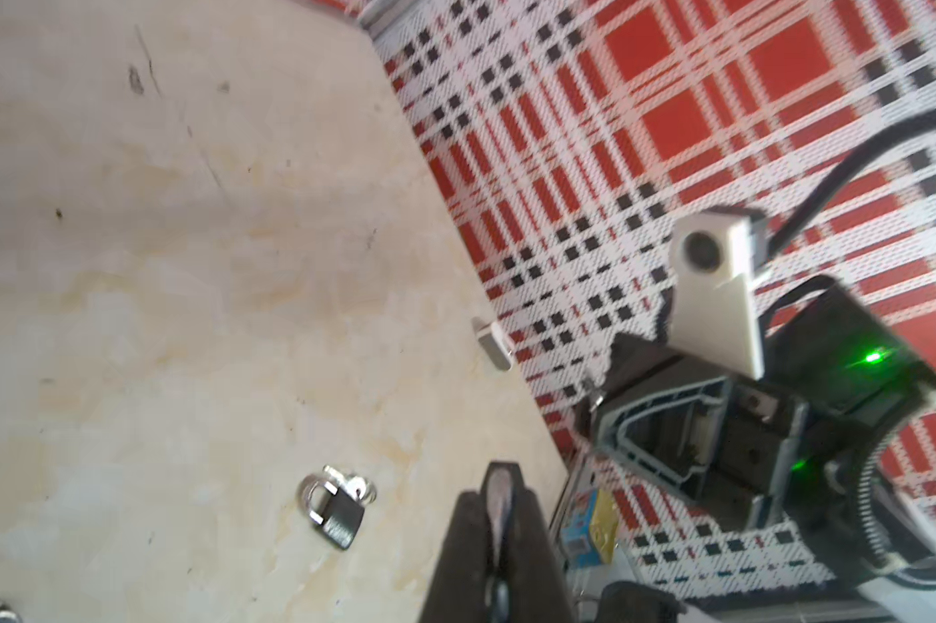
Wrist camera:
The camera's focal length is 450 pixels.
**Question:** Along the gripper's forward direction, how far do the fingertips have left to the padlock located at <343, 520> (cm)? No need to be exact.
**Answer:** 16 centimetres along the approach axis.

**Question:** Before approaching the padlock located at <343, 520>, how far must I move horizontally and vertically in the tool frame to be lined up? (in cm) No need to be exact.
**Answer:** Shift 11 centimetres left and 23 centimetres down.

